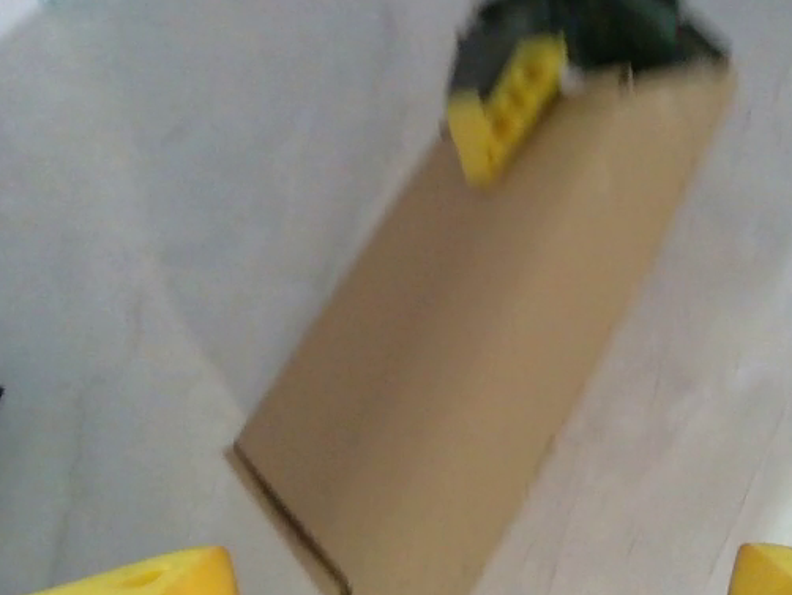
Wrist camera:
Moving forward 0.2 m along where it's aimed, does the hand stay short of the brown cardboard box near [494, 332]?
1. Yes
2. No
2.

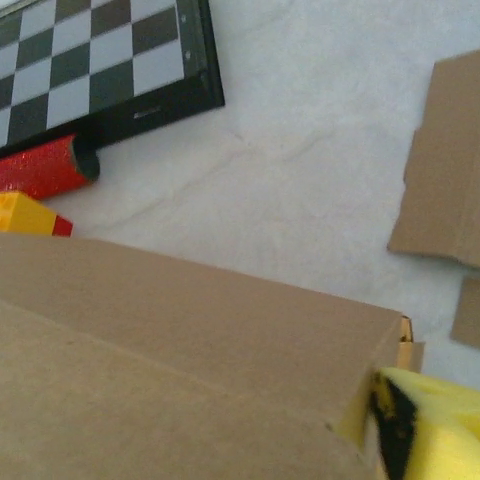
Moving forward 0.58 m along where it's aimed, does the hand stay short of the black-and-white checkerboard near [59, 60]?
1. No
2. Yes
1.

